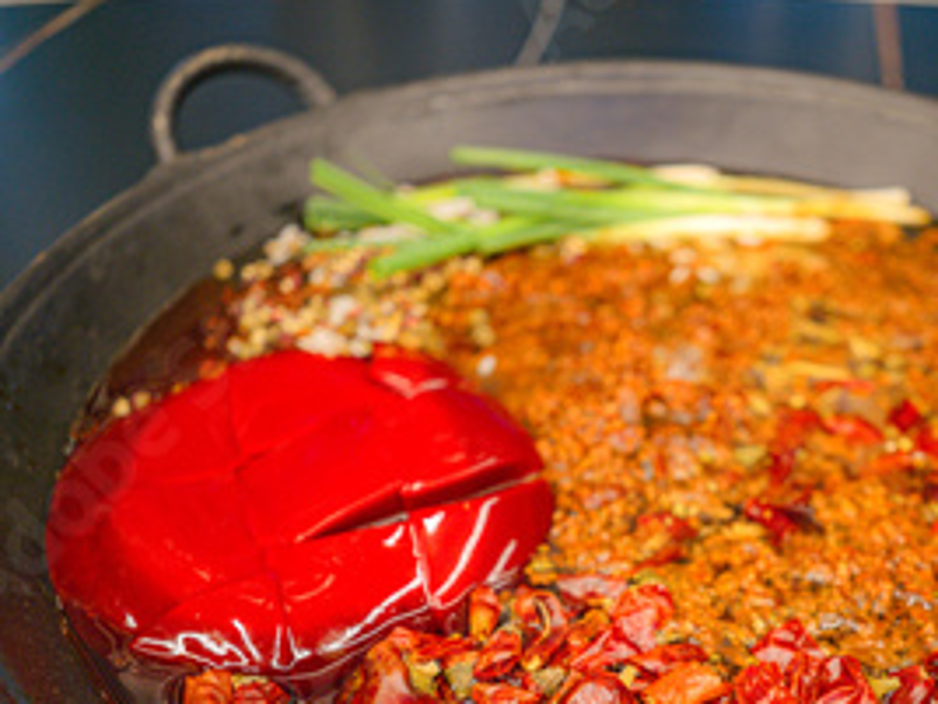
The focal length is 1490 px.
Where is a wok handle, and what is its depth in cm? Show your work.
Position in the image: (222, 64)
Edges: (155, 106), (309, 68)
Apparent size = sqrt((309 - 155)**2 + (106 - 68)**2) = 159 px
True size ~ 4.9 cm
Distance from the camera = focal length * true size / apparent size = 1490 * 4.9 / 159 = 45.9 cm
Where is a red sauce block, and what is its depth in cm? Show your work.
Position in the image: (295, 513)
Edges: (50, 555), (540, 467)
Apparent size = sqrt((540 - 50)**2 + (555 - 467)**2) = 498 px
True size ~ 12.8 cm
Distance from the camera = focal length * true size / apparent size = 1490 * 12.8 / 498 = 38.3 cm
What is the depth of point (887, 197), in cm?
50.9
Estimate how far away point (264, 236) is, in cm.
48.1
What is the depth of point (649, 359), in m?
0.45
